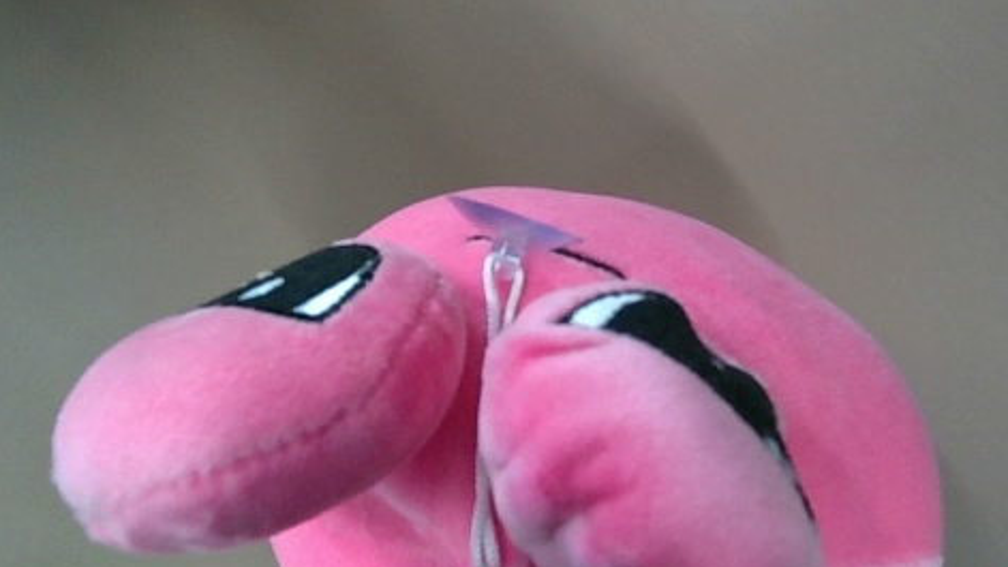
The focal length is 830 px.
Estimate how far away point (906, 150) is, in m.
0.298
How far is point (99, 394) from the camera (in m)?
0.105
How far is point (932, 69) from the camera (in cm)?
28.9
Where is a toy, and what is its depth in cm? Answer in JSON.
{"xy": [512, 390], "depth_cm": 10.8}
